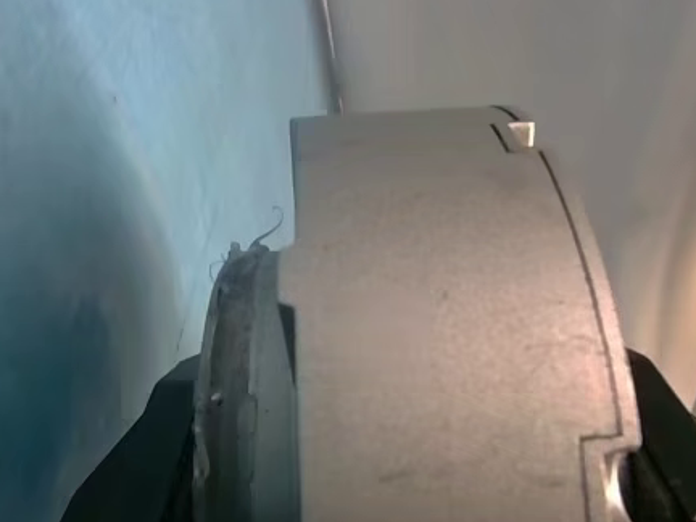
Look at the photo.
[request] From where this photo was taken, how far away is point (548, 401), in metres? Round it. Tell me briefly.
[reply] The depth of point (548, 401) is 0.06 m.
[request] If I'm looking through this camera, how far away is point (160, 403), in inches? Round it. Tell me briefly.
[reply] From the viewpoint of this photo, point (160, 403) is 3 in away.
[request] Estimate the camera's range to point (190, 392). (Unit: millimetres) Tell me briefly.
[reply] The camera is separated from point (190, 392) by 79 mm.
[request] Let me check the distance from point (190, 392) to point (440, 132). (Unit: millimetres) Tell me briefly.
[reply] distance from point (190, 392) to point (440, 132) is roughly 45 mm
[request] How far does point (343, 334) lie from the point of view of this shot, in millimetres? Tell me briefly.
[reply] Point (343, 334) sits 63 mm from the camera.
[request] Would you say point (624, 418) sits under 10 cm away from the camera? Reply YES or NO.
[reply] YES
